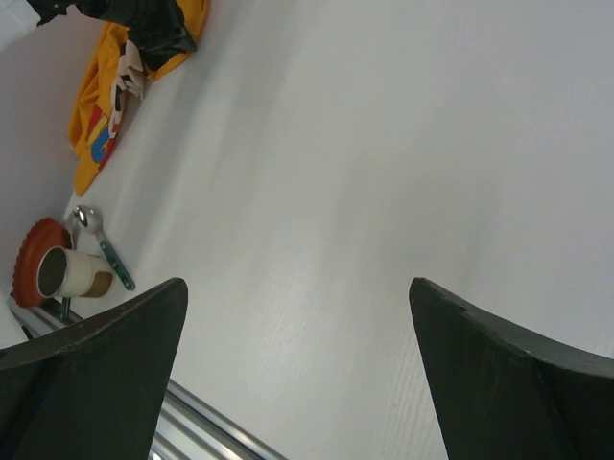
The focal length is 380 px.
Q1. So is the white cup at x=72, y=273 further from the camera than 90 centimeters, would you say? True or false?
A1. False.

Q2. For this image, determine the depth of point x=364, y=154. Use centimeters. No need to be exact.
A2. ~44 centimeters.

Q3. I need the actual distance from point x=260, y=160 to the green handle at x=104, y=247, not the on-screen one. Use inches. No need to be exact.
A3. ~13 inches.

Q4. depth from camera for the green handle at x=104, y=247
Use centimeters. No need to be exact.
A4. ~63 centimeters.

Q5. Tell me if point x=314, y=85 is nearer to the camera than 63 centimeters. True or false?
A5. True.

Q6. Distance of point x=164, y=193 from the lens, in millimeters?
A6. ~594 millimeters.

